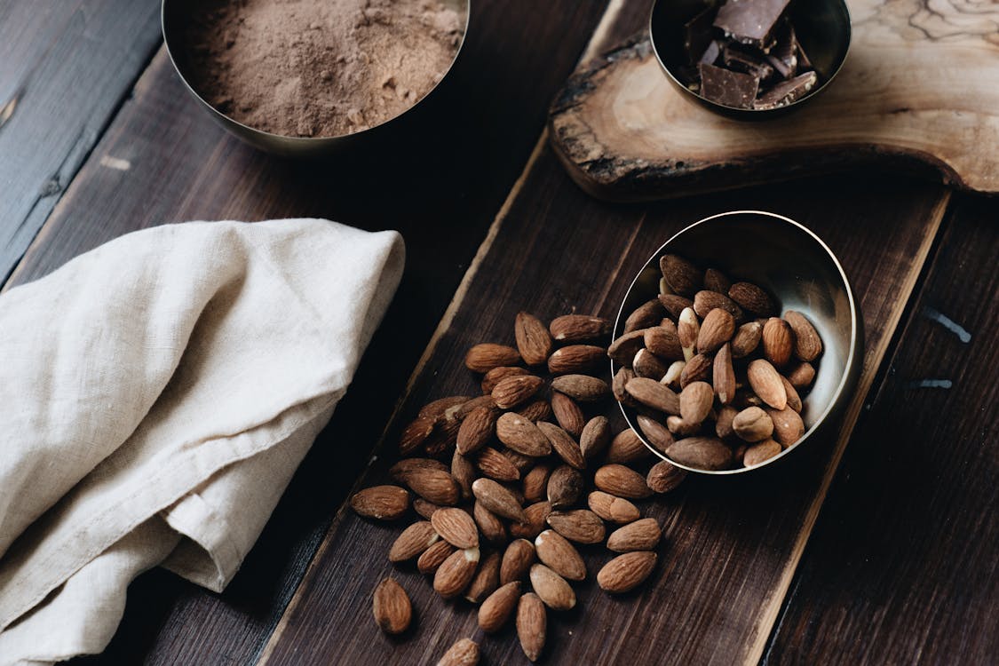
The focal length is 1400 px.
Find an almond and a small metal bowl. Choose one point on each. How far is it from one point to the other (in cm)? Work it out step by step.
Almond: at (701, 454), depth ~ 49.4 cm
Small metal bowl: at (792, 289), depth ~ 52.1 cm
Gap across the image ~ 7.0 cm
Depth gap = 52.1 - 49.4 = 2.7 cm
Total distance = sqrt(gap across the image**2 + depth gap**2) = sqrt(7.0**2 + 2.7**2) = 7.5 cm
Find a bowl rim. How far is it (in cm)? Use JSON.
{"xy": [846, 361], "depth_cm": 49.4}
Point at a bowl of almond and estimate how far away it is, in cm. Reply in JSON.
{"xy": [735, 343], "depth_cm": 51.1}
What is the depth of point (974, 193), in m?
0.533
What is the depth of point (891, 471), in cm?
52.2
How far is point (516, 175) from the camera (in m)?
0.567
